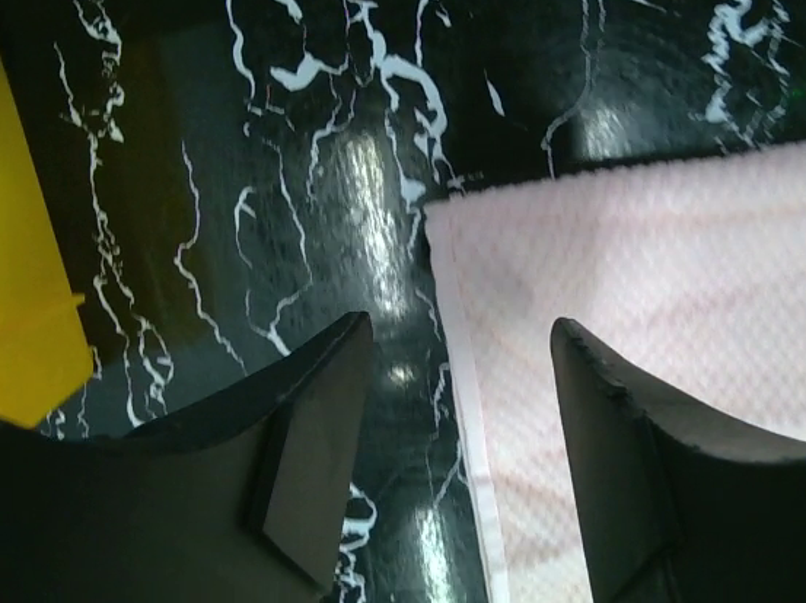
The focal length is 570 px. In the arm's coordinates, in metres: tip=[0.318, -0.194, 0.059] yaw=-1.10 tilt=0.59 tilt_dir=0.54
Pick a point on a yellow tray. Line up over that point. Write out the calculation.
Yellow tray: at (44, 345)
Where the gripper would land: (467, 288)
Gap right in the image ≈ -0.140 m
Gap up in the image ≈ -0.022 m
Image right, in the arm's axes = (cos(yaw), sin(yaw)) = (cos(-1.10), sin(-1.10)) = (0.454, -0.891)
Image up, in the arm's axes = (-sin(yaw), cos(yaw)) = (0.891, 0.454)
Move = gap right × image right + gap up × image up = -0.140 × (0.454, -0.891) + (-0.022) × (0.891, 0.454) = (-0.083, 0.115) m
New position = tip + move = (0.318, -0.194) + (-0.083, 0.115) = (0.235, -0.079) m
Length of the move = √((-0.083)² + 0.115²) = 0.142 m
Lined up before the move (within 0.02 m)? 0.142 ≥ 0.02, so no
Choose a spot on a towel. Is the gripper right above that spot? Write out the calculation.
Towel: at (763, 280)
Where the gripper would land: (467, 288)
Gap right in the image ≈ 0.093 m
Gap up in the image ≈ 0.006 m
Image right, in the arm's axes = (cos(yaw), sin(yaw)) = (cos(-1.10), sin(-1.10)) = (0.454, -0.891)
Image up, in the arm's axes = (-sin(yaw), cos(yaw)) = (0.891, 0.454)
Move = gap right × image right + gap up × image up = 0.093 × (0.454, -0.891) + 0.006 × (0.891, 0.454) = (0.048, -0.080) m
New position = tip + move = (0.318, -0.194) + (0.048, -0.080) = (0.366, -0.274) m
Length of the move = √(0.048² + (-0.080)²) = 0.093 m
Lined up (within 0.02 m)? 0.093 ≥ 0.02, so no
